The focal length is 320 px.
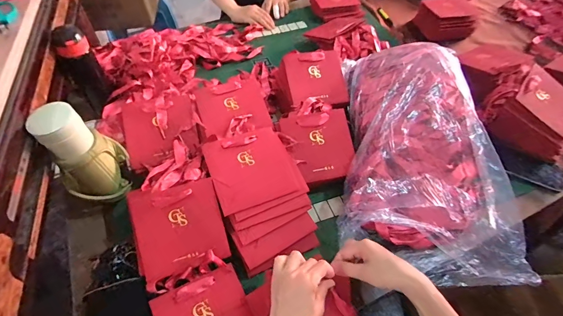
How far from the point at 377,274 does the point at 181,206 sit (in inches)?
13.36

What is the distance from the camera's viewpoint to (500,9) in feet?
3.490

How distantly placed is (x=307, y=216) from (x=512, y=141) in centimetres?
47.0

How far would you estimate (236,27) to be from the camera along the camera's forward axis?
3.325ft

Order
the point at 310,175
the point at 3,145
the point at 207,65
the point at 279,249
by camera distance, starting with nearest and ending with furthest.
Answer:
the point at 3,145 < the point at 279,249 < the point at 310,175 < the point at 207,65

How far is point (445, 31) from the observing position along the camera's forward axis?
96.0 centimetres

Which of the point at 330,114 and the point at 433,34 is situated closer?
the point at 330,114

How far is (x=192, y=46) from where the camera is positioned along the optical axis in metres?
0.891

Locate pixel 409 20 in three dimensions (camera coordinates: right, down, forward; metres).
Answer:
(0.417, -0.448, 1.038)

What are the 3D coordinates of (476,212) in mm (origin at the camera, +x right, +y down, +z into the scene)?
(350, 99, 570)

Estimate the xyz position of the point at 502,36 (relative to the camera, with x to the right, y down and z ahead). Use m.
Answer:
(0.682, -0.376, 0.981)

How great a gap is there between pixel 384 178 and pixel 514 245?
0.241 metres

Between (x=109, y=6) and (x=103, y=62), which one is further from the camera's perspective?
(x=109, y=6)

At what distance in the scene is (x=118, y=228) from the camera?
0.624m

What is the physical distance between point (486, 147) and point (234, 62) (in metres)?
0.662

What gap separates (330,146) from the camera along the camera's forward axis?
0.645 m

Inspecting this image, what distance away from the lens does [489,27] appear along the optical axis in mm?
1009

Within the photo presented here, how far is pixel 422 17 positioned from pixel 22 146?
1.054m

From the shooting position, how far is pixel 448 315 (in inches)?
16.78

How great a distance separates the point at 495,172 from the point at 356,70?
0.369 meters

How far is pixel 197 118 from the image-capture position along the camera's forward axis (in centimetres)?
65.6

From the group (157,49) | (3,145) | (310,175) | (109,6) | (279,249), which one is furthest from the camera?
(109,6)

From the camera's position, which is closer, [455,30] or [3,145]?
[3,145]
